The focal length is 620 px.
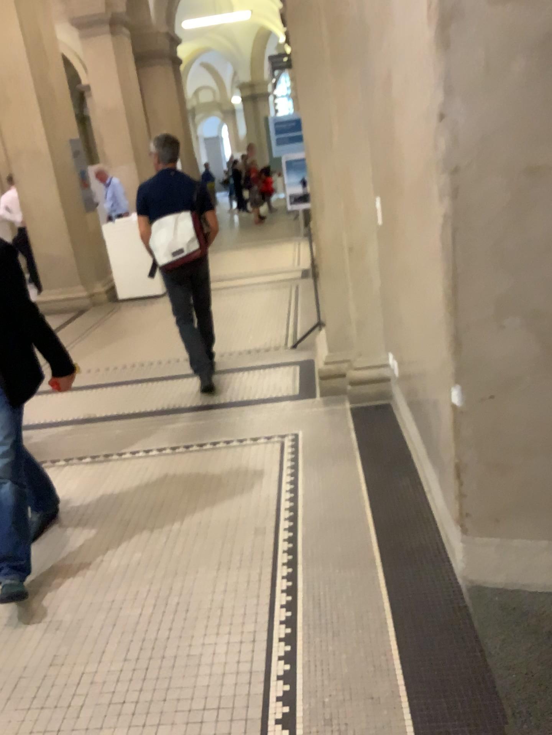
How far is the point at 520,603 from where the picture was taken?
6.74 feet

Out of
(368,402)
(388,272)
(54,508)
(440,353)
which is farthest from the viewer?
(368,402)

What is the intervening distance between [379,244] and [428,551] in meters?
1.84

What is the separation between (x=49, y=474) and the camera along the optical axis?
3.47 meters

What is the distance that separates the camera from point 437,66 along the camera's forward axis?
5.45ft

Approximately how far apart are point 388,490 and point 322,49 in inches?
93.5

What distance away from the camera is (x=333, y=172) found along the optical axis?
3.62m

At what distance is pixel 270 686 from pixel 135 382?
321 centimetres

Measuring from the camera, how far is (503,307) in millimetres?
1835

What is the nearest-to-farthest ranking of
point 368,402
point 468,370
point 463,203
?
point 463,203, point 468,370, point 368,402

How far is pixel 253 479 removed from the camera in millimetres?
3104

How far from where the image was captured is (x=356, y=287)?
12.5ft

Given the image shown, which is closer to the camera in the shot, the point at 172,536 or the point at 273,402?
the point at 172,536

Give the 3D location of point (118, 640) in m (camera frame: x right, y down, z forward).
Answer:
(-0.55, 0.96, 2.15)

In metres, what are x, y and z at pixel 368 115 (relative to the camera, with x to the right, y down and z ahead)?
(0.43, -1.18, 2.90)

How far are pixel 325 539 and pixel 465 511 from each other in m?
0.67

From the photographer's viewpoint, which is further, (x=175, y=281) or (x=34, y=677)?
(x=175, y=281)

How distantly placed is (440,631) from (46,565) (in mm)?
1639

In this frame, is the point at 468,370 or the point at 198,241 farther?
the point at 198,241

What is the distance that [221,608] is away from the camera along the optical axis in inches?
88.0

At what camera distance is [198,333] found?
4.53 m

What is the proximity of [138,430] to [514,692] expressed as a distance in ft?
8.87

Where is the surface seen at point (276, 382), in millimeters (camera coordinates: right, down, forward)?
(-8, 118, 4406)
